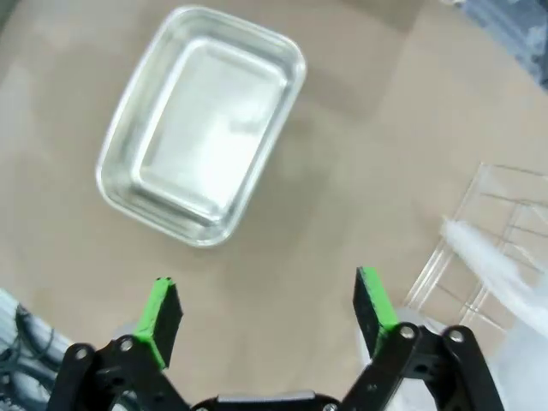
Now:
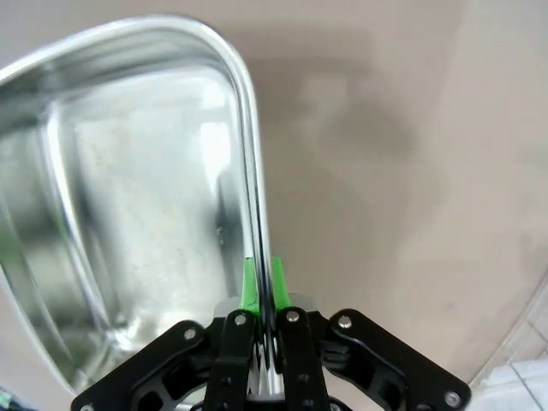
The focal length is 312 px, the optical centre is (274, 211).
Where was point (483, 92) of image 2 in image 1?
[388, 111]
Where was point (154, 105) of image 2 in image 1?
[226, 78]
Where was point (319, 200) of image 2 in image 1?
[293, 143]
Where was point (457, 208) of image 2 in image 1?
[367, 169]
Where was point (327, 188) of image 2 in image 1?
[298, 138]
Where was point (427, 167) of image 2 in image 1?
[351, 141]
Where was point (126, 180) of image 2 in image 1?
[198, 110]
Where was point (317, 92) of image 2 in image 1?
[303, 92]
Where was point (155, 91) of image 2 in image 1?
[229, 72]
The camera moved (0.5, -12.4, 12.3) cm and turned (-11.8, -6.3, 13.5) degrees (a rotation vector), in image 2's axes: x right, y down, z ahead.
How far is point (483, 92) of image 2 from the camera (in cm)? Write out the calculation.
In image 1: (388, 111)
Lens distortion: too large to triangulate
Depth by eye ≈ 12.7 cm
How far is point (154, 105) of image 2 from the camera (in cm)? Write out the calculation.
In image 1: (226, 78)
Lens distortion: too large to triangulate
Depth by eye ≈ 13.7 cm
